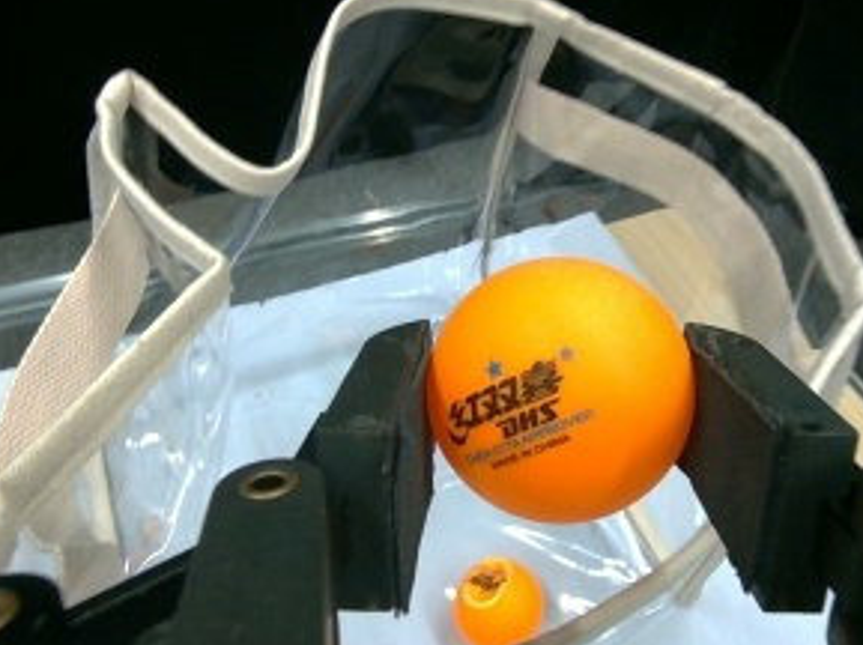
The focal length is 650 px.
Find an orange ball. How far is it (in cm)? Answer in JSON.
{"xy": [497, 613], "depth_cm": 27.3}
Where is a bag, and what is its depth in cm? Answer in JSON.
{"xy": [506, 138], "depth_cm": 29.4}
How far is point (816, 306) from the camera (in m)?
0.193
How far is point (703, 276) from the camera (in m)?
0.470
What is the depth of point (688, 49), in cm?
134.2
